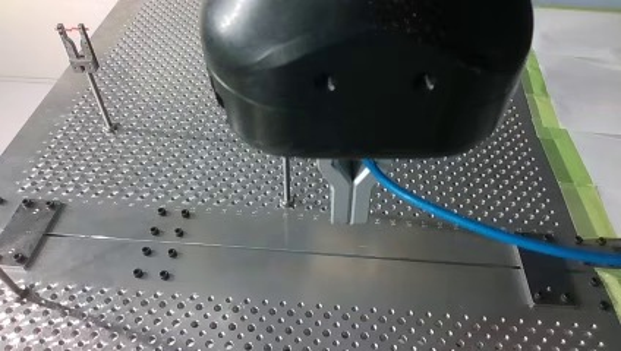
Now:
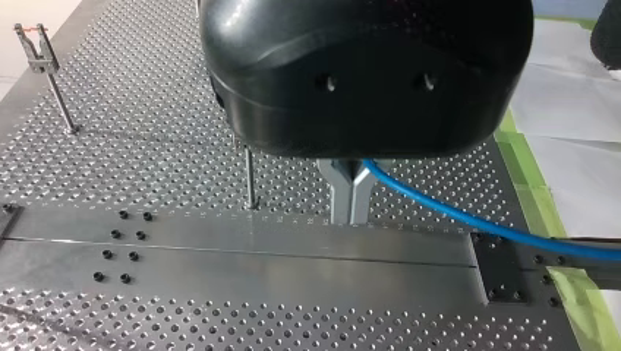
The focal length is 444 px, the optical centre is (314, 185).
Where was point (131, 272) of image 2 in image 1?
[170, 269]
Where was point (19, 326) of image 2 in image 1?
[63, 321]
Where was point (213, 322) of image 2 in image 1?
[251, 320]
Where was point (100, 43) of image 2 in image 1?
[136, 42]
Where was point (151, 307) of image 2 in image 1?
[190, 304]
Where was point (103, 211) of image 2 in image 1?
[142, 208]
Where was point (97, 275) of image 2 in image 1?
[137, 272]
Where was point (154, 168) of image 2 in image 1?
[191, 166]
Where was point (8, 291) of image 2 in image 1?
[51, 287]
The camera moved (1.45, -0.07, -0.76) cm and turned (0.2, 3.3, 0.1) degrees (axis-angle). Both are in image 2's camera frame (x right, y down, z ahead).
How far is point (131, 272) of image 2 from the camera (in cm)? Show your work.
Match in image 1: (170, 269)
Lens distortion: small
Without the rotation = (170, 269) rotated by (-0.2, -3.3, -0.1) degrees = (141, 273)
Shift in x = 141 − 131 = 10 px
Pixels from centre = 141 − 314 = -173 px
Depth = (focal length × move right − pixels from centre × move ahead) ÷ shift = (444 × 1.45 − (-173) × (-0.76)) ÷ 10 = (643.8 − 131.48) ÷ 10 = 512.32 ÷ 10 = 51.2 cm
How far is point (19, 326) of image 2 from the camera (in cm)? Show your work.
Match in image 1: (63, 321)
Lens distortion: small
Without the rotation = (63, 321) rotated by (-0.2, -3.3, -0.1) degrees = (28, 328)
Shift in x = 28 − 19 = 9 px, too small to triangulate
Depth ≈ 46.4 cm
